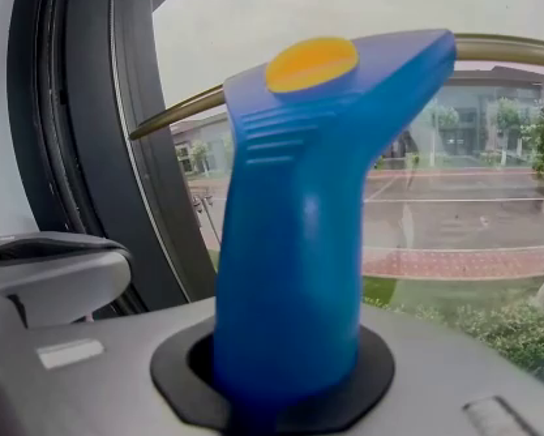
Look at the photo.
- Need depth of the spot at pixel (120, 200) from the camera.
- 18.7 centimeters or so.
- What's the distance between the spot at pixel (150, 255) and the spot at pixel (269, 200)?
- It comes to 23.2 centimeters.
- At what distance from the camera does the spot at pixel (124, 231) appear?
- That's 19.3 centimeters.
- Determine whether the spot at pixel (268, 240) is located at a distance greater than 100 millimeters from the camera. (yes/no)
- no
